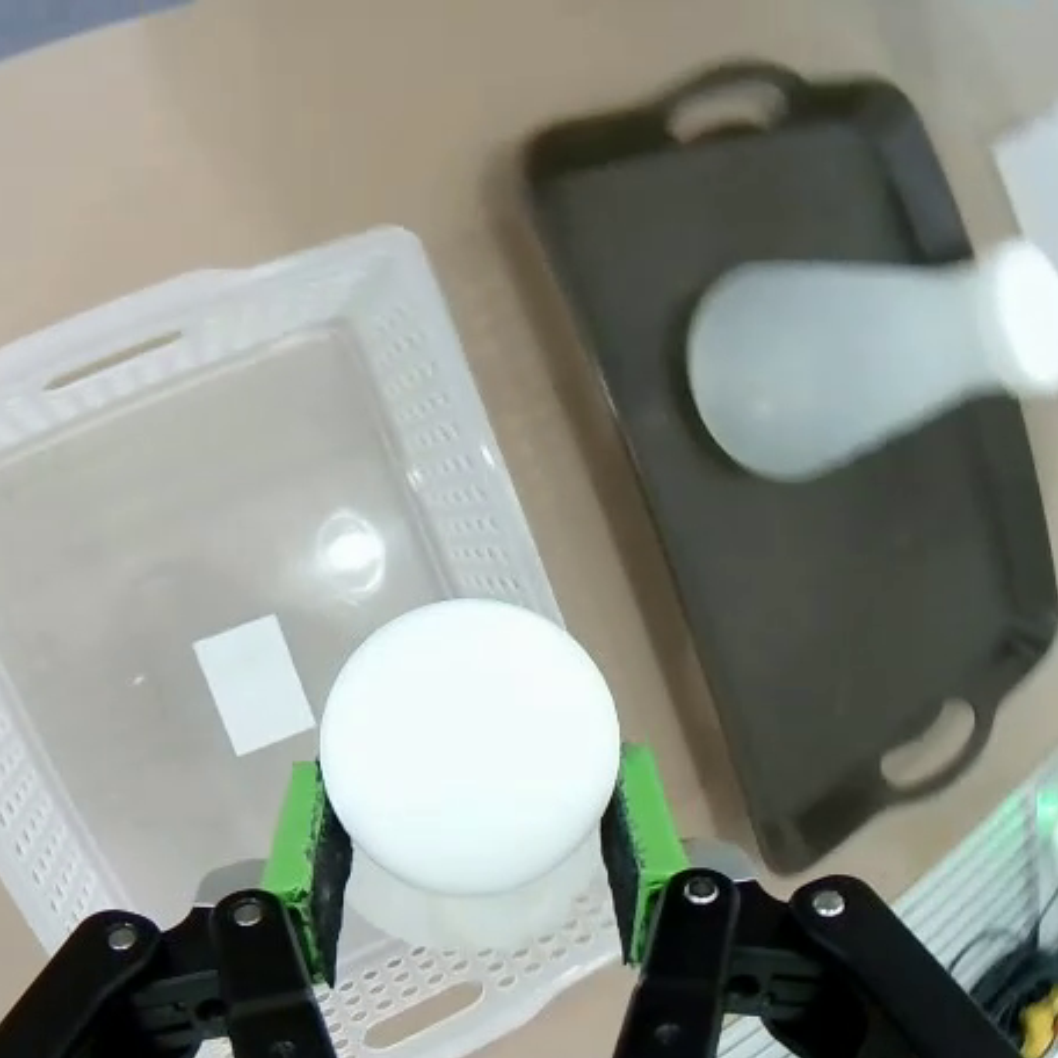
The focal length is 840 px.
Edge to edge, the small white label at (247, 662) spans 4 centimetres.
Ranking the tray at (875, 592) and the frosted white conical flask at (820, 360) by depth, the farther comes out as the tray.
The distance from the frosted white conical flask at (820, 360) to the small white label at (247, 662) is 26 centimetres.
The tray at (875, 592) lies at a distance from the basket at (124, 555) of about 38 centimetres.
